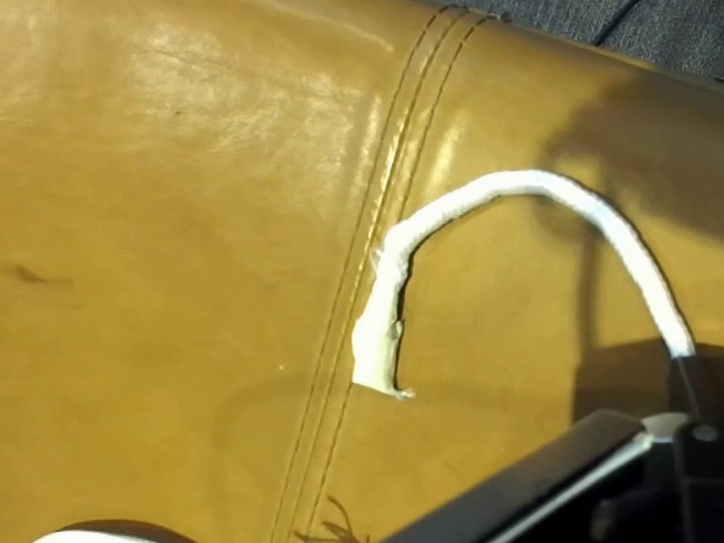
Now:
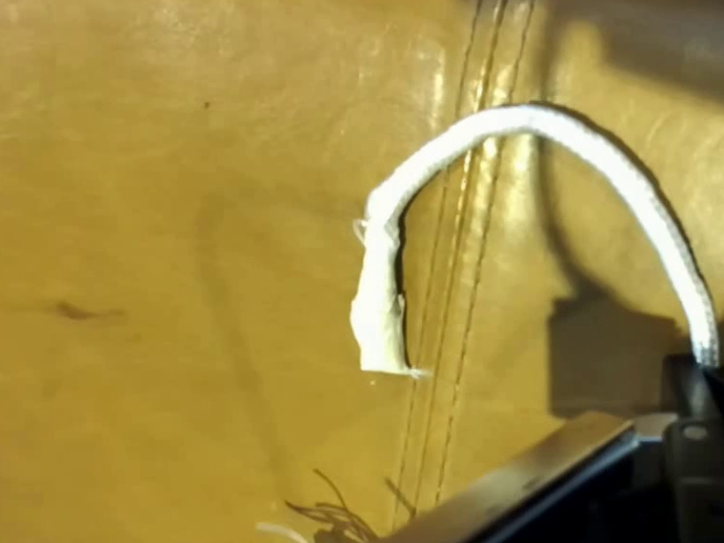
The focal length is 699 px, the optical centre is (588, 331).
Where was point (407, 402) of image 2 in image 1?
[309, 385]
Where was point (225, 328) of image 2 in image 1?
[161, 304]
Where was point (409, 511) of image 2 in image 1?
[297, 487]
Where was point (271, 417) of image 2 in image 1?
[187, 389]
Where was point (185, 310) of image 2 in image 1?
[128, 284]
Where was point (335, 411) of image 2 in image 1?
[246, 388]
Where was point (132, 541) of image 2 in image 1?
[38, 498]
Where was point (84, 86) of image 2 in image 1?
[79, 86]
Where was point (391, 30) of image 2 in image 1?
[339, 72]
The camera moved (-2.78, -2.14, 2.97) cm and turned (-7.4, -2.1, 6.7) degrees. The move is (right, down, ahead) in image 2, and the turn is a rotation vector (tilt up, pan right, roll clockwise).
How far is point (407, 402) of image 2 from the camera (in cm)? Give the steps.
In image 1: (309, 385)
Lens distortion: small
With the camera's turn undone = (309, 385) rotated by (7.4, 2.1, -6.7) degrees = (342, 325)
Shift in y = 325 - 402 = -77 px
Pixels from centre = 325 - 331 = -6 px
Depth = (focal length · move down - pixels from centre · move ahead) / shift = (699 · (-2.14) - (-6) · 2.97) / (-77) = (-1495.86 - (-17.82)) / (-77) = -1478.04 / (-77) = 19.2 cm
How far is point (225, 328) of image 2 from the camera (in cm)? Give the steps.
In image 1: (161, 304)
Lens distortion: small
With the camera's turn undone = (161, 304) rotated by (7.4, 2.1, -6.7) degrees = (186, 263)
Shift in y = 263 - 328 = -65 px
Pixels from centre = 263 - 331 = -68 px
Depth = (focal length · move down - pixels from centre · move ahead) / shift = (699 · (-2.14) - (-68) · 2.97) / (-65) = (-1495.86 - (-201.96)) / (-65) = -1293.9 / (-65) = 19.9 cm
